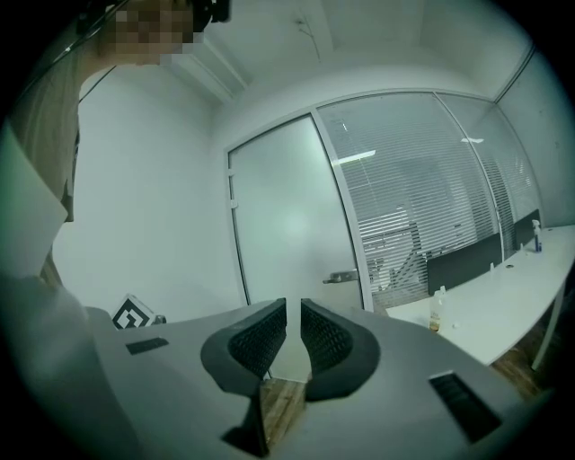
Estimate how far from the lens the handle at [341, 277] is. In cm, please.
Answer:
80.5cm.
Tell me which of the spot at [325, 123] and the spot at [221, 123] sits nearer to the lens.
Answer:
The spot at [325, 123].
Straight-line distance, the spot at [325, 123] to the handle at [341, 277] (cm)?
Answer:
115.6cm.
need distance the spot at [303, 134] to the spot at [256, 160]
In cm, please.
Answer:
46.1cm.
please estimate depth for the spot at [256, 160]
In cm, please.
Answer:
112.1cm.
How far does the spot at [246, 135] lie from the point of view of this shot (cm)?
Answer:
117.1cm.
Work out how far the spot at [271, 190] is from the camera's viewpoint. In cm, please.
Answer:
103.9cm.
depth from camera for the spot at [303, 134]
In cm, please.
Answer:
98.4cm.
